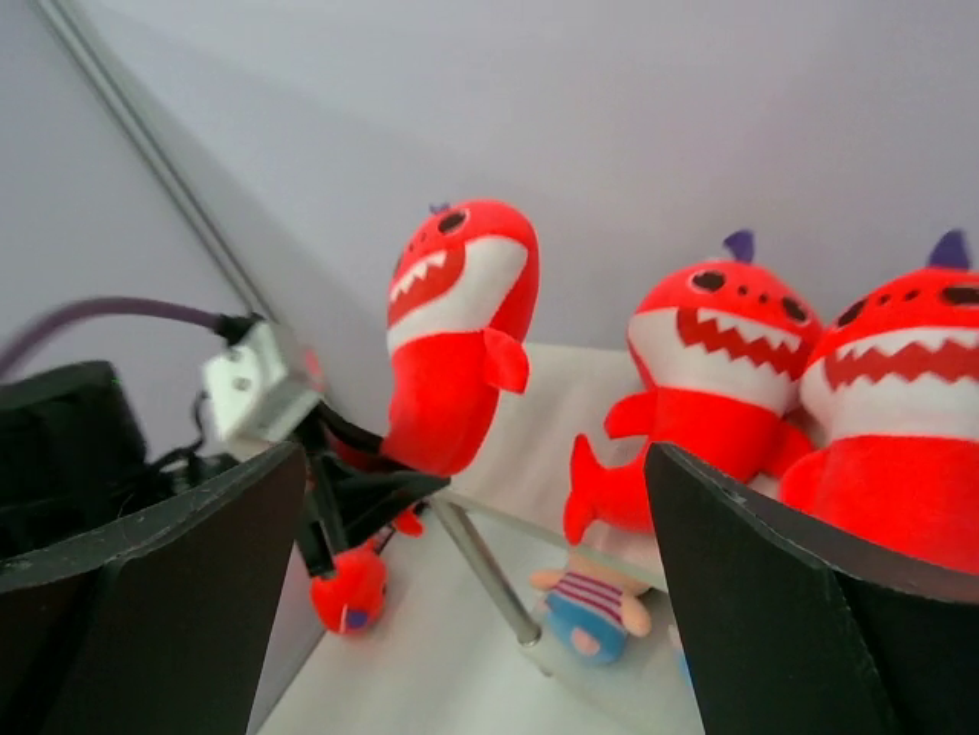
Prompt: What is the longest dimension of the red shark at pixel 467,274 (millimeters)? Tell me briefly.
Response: That's around 170 millimeters.

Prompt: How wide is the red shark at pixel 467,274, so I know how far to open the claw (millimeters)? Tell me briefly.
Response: I'd estimate 85 millimeters.

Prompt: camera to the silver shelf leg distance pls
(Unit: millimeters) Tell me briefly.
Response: Around 587 millimeters.

